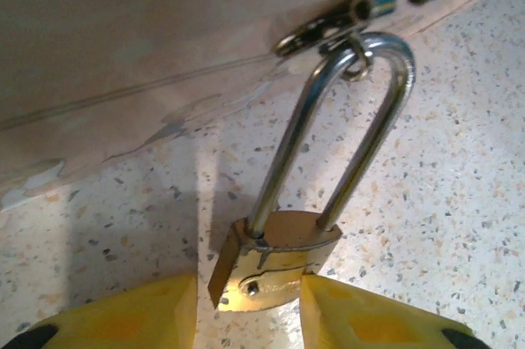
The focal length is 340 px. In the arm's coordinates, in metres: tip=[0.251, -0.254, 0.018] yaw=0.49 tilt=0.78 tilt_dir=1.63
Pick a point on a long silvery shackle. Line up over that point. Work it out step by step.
Long silvery shackle: pixel (290, 158)
Where the gripper would land: (247, 293)
Gap right in the picture: about -0.005 m (as if seen from straight overhead; perspective puts the point's pixel right of the landing spot)
Gap up in the picture: about 0.030 m
Picture right, in the arm's axes = (cos(yaw), sin(yaw)) = (cos(0.49), sin(0.49)) = (0.882, 0.471)
Picture up, in the arm's axes = (-sin(yaw), cos(yaw)) = (-0.471, 0.882)
Move = gap right * picture right + gap up * picture up = -0.005 * (0.882, 0.471) + 0.030 * (-0.471, 0.882) = (-0.019, 0.024) m
New position = tip + move = (0.251, -0.254) + (-0.019, 0.024) = (0.232, -0.230) m
Distance to move = sqrt((-0.019)^2 + 0.024^2) = 0.031 m
Lined up to begin with (within 0.02 m)? 0.031 >= 0.02, so no
